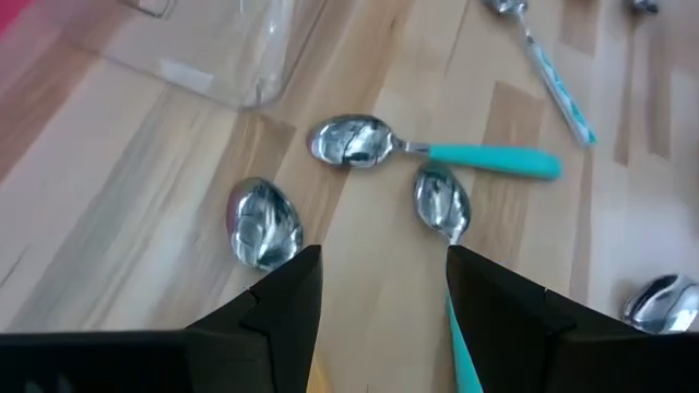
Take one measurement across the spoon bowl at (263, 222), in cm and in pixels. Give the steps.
Actual span ≈ 4.3 cm
Edge pixels: (230, 244), (290, 202)
Span in pixels = sqrt((290 - 230)^2 + (244 - 202)^2) = 73 px
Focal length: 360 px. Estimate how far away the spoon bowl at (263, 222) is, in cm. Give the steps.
Depth = focal length * actual span / span in pixels = 360 * 4.3 / 73 = 21.2 cm
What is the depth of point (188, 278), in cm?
19.5
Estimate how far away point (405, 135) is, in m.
0.254
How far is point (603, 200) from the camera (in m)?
0.278
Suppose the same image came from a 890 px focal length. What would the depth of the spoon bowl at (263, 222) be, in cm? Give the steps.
Depth = focal length * actual span / span in pixels = 890 * 4.3 / 73 = 52.4 cm
